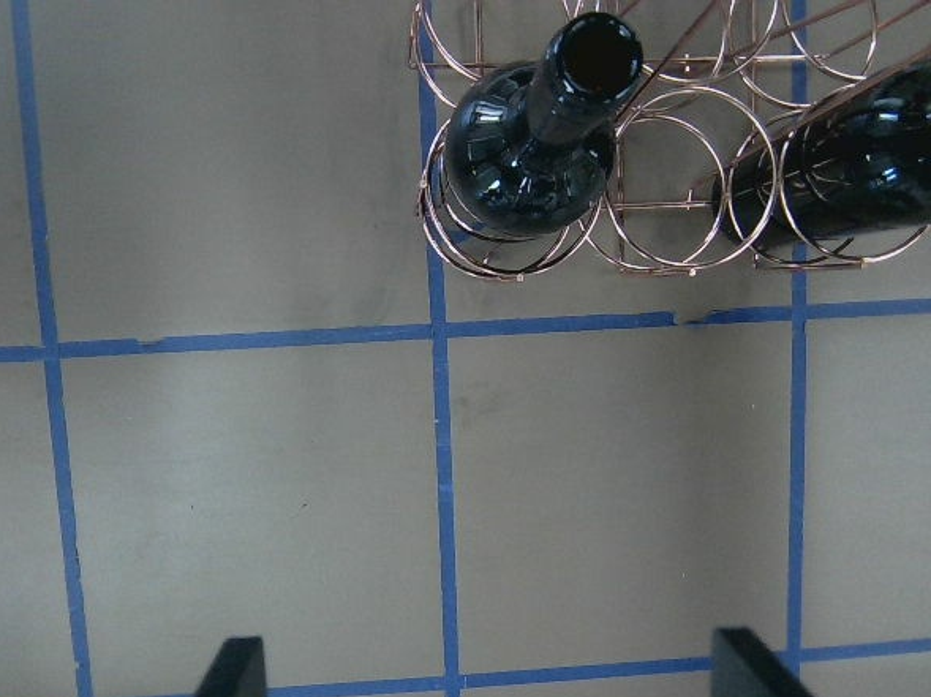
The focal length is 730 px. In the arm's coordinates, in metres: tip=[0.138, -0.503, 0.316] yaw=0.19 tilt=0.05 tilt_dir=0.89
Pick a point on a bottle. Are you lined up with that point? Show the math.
Bottle: at (528, 154)
Spot straight below the gripper: (429, 440)
Gap right in the picture ≈ 0.033 m
Gap up in the picture ≈ 0.136 m
Picture right, in the arm's axes = (cos(yaw), sin(yaw)) = (cos(0.19), sin(0.19)) = (0.982, 0.189)
Picture up, in the arm's axes = (-sin(yaw), cos(yaw)) = (-0.189, 0.982)
Move = gap right * picture right + gap up * picture up = 0.033 * (0.982, 0.189) + 0.136 * (-0.189, 0.982) = (0.007, 0.140) m
Target = tip + move = (0.138, -0.503) + (0.007, 0.140) = (0.145, -0.363) m
Distance to move = sqrt(0.007^2 + 0.140^2) = 0.140 m
Lined up (within 0.02 m)? 0.140 >= 0.02, so no
